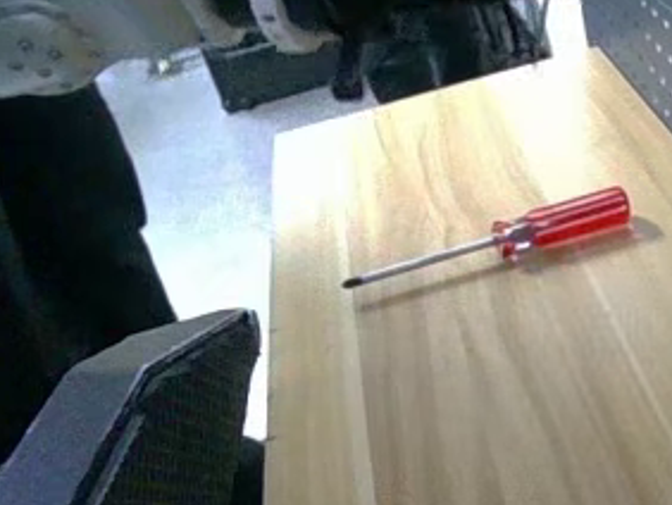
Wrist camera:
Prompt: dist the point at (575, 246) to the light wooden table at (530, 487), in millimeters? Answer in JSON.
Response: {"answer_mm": 184}

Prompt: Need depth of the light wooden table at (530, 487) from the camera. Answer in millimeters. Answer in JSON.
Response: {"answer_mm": 409}

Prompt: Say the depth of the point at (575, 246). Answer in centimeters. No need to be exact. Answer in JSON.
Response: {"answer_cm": 55}

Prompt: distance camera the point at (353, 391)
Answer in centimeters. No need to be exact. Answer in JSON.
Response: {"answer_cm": 51}

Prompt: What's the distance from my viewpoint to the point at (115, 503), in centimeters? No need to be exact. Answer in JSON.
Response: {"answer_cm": 7}

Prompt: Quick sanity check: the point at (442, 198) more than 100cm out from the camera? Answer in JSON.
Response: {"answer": false}

